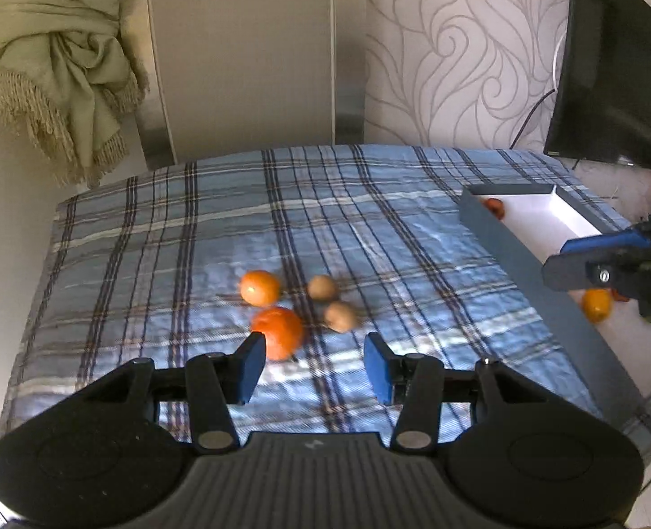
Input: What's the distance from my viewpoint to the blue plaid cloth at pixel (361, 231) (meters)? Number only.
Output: 0.362
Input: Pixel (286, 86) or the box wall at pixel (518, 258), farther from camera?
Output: pixel (286, 86)
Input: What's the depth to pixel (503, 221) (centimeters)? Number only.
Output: 37.6
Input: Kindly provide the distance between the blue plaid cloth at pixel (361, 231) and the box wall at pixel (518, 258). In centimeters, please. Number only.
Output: 16.8
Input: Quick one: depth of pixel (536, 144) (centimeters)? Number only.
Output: 70.4
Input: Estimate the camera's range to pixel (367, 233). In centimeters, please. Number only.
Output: 36.0
